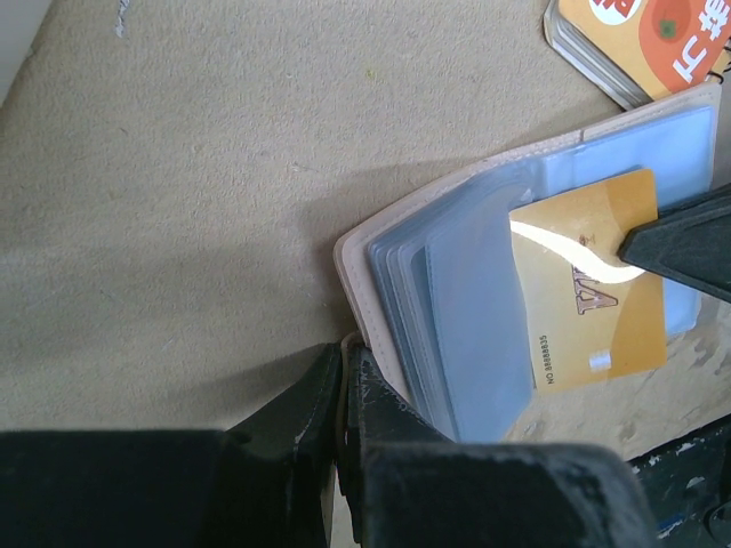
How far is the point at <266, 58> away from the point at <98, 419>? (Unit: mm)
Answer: about 111 millimetres
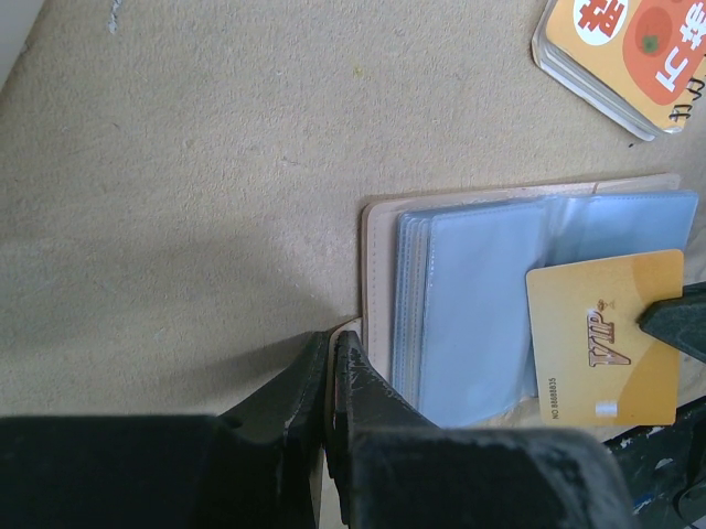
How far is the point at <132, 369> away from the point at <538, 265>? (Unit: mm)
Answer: about 148 millimetres
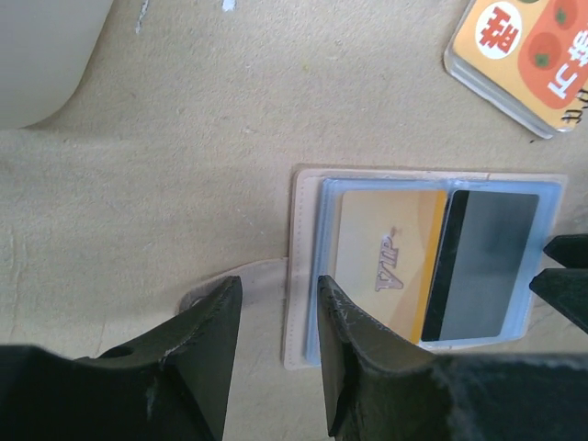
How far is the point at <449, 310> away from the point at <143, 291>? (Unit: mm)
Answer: about 156 millimetres
